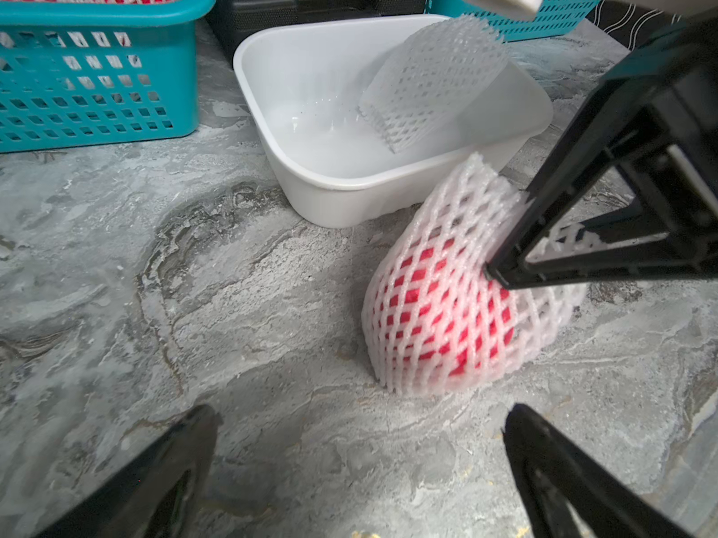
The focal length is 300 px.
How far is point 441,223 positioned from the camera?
14.3 centimetres

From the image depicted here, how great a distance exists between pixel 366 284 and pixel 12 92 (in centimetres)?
24.7

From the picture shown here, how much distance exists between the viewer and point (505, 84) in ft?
0.911

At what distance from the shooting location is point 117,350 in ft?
0.583

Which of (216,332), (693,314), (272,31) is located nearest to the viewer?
(216,332)

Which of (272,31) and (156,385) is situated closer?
(156,385)

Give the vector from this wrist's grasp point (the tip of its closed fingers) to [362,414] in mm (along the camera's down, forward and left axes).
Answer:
(34, 85, 0)

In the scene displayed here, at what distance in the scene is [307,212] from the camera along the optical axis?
214 mm

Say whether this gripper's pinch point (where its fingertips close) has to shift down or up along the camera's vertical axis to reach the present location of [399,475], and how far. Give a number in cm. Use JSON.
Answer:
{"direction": "down", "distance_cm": 6.1}

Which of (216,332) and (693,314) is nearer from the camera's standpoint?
(216,332)

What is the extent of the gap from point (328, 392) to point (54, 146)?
0.264 metres

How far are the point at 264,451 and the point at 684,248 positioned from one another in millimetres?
198

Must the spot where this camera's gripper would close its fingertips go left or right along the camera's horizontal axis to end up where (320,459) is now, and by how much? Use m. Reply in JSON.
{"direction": "left", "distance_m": 0.023}

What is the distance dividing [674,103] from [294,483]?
0.208 meters

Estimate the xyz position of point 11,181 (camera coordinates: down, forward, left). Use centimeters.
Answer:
(-5.8, 21.3, 24.4)

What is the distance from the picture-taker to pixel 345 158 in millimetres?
266

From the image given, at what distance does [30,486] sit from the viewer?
148 mm

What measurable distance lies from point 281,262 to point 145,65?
0.145 meters

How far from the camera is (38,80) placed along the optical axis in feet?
0.594

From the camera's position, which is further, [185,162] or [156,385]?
[185,162]

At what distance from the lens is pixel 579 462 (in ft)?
0.238

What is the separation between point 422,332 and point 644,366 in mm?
206

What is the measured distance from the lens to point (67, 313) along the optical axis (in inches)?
7.17

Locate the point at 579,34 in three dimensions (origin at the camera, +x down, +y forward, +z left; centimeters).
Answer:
(-36.7, 47.8, -36.9)

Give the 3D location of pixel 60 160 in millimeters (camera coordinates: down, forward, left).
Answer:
(-77, 226, 224)

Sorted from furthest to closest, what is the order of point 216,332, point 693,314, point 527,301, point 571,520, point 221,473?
point 693,314
point 216,332
point 221,473
point 527,301
point 571,520

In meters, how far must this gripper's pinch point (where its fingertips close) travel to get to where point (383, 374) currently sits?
0.081
